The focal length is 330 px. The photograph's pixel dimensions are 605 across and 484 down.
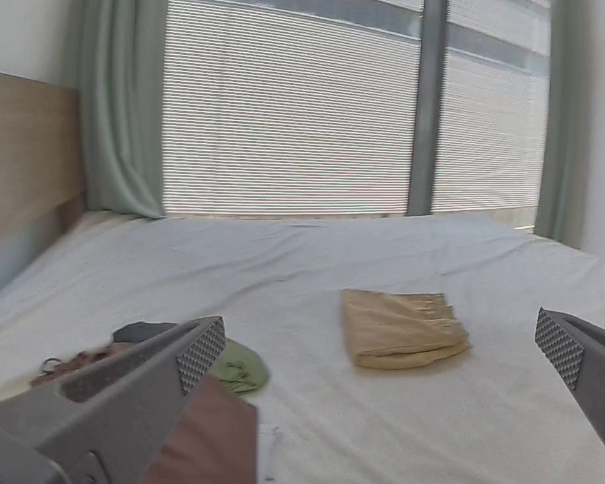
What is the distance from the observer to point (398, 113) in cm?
164.9

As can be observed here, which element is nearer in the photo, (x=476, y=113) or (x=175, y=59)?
(x=175, y=59)

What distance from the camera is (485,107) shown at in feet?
5.495

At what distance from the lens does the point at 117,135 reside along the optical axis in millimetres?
1166

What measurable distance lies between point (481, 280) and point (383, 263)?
312 millimetres

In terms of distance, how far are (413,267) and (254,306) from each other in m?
0.525

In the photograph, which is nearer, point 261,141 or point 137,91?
point 137,91

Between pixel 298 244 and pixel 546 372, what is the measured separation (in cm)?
86.8

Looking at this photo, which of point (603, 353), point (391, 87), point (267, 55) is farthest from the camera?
point (391, 87)

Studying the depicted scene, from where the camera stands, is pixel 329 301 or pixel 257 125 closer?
pixel 329 301

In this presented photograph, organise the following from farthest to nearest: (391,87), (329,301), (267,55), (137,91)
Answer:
(391,87), (267,55), (137,91), (329,301)

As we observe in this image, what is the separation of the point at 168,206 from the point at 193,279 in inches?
27.22

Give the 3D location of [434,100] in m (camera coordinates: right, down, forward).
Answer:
(0.675, -0.721, 1.524)

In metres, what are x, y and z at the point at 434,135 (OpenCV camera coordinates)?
(0.684, -0.546, 1.587)

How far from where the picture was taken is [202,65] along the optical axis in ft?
4.365

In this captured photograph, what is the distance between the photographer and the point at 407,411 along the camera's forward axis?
1.649ft

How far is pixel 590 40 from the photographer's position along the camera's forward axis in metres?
1.372

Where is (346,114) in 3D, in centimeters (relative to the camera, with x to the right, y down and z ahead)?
(20.6, -63.3, 157.6)

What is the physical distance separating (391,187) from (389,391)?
4.553 feet

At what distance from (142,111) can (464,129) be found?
164.4 cm

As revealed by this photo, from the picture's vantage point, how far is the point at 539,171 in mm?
1916

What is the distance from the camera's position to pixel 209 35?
4.250 feet

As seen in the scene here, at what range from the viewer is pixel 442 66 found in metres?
1.464
